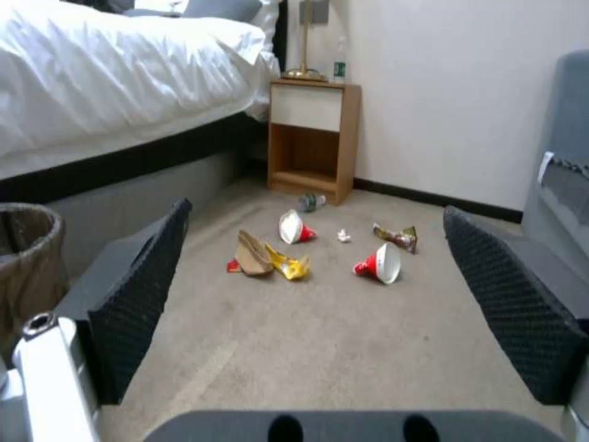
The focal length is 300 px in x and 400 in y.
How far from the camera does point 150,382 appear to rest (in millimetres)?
554

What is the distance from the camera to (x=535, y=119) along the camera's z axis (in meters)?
1.205

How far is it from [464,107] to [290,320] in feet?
3.597

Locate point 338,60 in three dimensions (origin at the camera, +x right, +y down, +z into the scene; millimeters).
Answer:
(198, -561, 1400)

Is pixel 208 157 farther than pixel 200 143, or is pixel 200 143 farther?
pixel 208 157

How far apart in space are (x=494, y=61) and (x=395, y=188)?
56.8 centimetres

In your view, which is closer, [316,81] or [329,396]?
[329,396]

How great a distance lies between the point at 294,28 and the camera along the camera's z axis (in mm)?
1528

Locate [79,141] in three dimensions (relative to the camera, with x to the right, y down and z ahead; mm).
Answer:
(-535, -144, 724)

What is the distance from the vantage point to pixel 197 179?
3.888ft

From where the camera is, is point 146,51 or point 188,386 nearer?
point 188,386

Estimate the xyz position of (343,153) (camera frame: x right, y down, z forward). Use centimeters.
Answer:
(21.0, -22.6, 135.4)

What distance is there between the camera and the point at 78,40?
2.276 ft

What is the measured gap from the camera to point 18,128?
0.607m

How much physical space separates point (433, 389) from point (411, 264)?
17.19 inches

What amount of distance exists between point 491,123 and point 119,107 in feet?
4.579

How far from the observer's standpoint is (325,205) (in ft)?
4.497

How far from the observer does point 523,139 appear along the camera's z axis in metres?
1.238

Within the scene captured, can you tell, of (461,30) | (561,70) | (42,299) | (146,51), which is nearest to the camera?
(42,299)

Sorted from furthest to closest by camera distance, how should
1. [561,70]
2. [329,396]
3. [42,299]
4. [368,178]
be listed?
[368,178], [561,70], [329,396], [42,299]

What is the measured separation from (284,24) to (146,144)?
3.056 ft

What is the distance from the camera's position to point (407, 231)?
41.39 inches

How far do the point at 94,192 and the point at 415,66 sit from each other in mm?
1296
